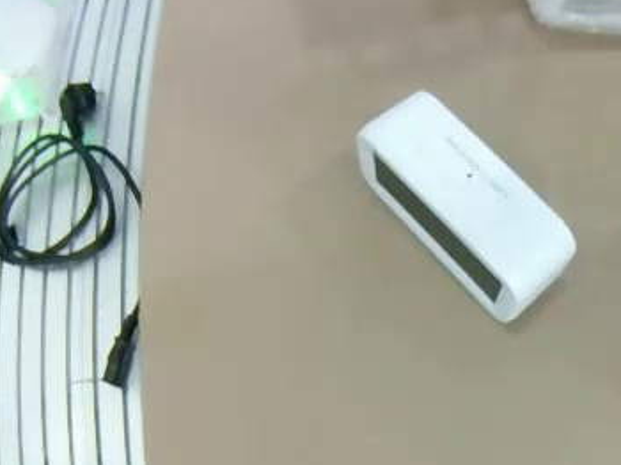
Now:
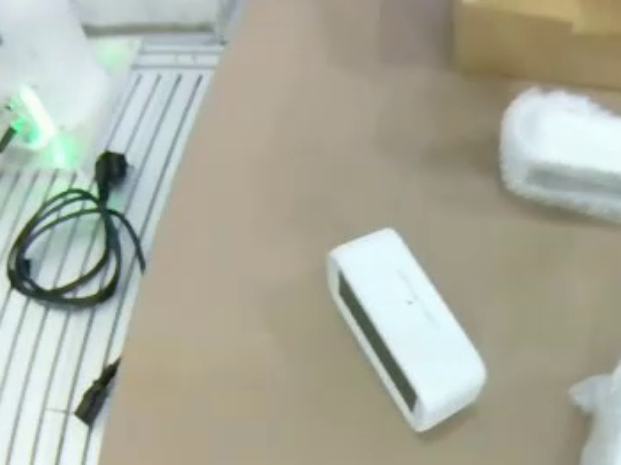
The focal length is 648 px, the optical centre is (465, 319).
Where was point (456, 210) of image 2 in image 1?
[488, 55]
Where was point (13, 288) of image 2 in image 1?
[3, 262]
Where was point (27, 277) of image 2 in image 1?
[15, 245]
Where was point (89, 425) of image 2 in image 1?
[122, 387]
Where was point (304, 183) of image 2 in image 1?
[303, 60]
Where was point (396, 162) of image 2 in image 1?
[405, 14]
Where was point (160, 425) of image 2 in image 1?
[203, 379]
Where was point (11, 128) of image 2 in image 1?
out of view
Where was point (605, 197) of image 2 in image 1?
out of view
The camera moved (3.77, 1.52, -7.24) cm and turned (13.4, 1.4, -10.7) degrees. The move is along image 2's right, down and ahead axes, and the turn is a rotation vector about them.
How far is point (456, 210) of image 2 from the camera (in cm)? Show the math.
Match in image 1: (488, 55)
Lens distortion: too large to triangulate
Depth: about 55.0 cm
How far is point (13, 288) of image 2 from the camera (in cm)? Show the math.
Match in image 1: (3, 262)
Lens distortion: too large to triangulate
Depth: about 59.8 cm
